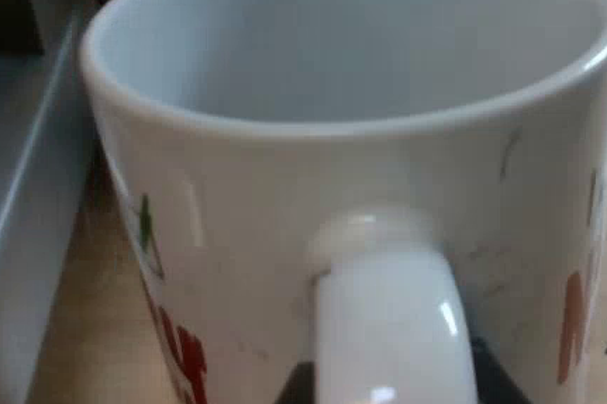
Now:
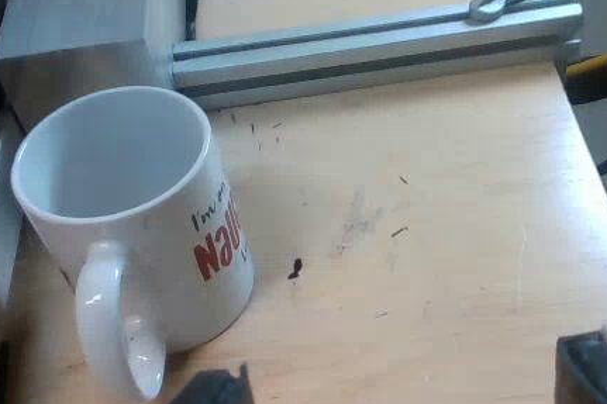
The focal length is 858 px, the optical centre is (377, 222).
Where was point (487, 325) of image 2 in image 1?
out of view
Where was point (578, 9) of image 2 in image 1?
out of view
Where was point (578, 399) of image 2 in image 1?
on the gripper
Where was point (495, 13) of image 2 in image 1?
out of view
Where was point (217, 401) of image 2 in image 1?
on the gripper
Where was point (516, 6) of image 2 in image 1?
out of view
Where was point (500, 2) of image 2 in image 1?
out of view
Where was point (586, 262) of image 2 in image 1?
out of view
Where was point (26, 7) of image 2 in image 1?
out of view
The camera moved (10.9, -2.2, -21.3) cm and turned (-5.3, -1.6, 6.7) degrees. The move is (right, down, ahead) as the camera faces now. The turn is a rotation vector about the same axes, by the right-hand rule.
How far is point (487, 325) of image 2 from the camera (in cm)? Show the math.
Match in image 1: out of view, so can't triangulate
Depth ≈ 39.7 cm
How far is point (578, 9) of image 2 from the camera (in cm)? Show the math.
Match in image 1: out of view, so can't triangulate
Depth ≈ 50.4 cm
